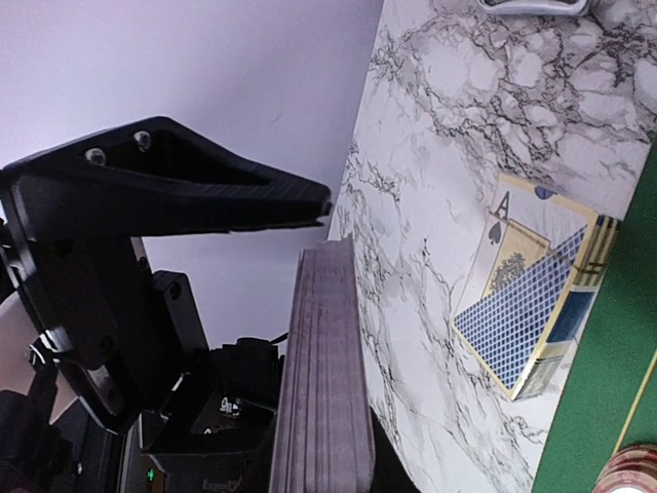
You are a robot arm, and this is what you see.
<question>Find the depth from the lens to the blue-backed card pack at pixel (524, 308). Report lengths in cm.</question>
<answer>about 13.6 cm</answer>
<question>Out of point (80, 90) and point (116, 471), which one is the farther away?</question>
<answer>point (116, 471)</answer>
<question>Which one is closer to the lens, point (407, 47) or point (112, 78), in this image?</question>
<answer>point (407, 47)</answer>
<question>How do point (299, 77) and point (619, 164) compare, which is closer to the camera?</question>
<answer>point (619, 164)</answer>
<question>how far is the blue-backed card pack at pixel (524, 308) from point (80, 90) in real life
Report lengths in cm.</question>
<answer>about 56.7 cm</answer>
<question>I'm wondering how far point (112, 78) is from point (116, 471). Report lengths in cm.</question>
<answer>about 540.9 cm</answer>
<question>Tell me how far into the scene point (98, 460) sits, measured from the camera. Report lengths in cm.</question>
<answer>about 342.8 cm</answer>
